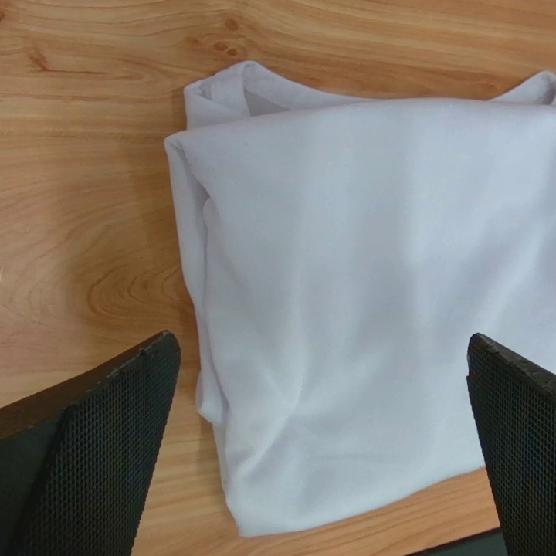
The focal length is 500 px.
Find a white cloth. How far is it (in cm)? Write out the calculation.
Location: (394, 221)
Edge pixels: (391, 100), (437, 481)
Size in pixels = sqrt((437 - 391)^2 + (481 - 100)^2) = 384 px
Physical size ≈ 18.7 cm
Distance from the camera = focal length * physical size / size in pixels = 500 * 18.7 / 384 = 24.3 cm
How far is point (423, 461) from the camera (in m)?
0.248
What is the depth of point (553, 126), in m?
0.255
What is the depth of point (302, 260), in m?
0.212
